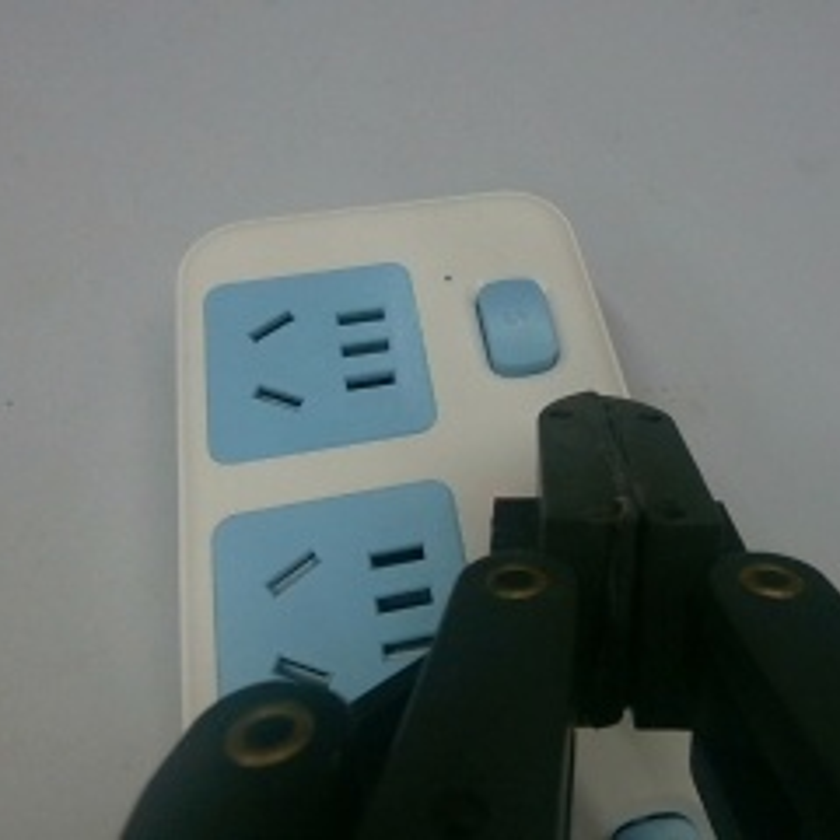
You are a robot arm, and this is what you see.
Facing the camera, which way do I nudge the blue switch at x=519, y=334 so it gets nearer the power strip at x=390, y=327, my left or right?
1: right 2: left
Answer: 1
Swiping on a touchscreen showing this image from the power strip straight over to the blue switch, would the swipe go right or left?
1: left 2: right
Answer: 2
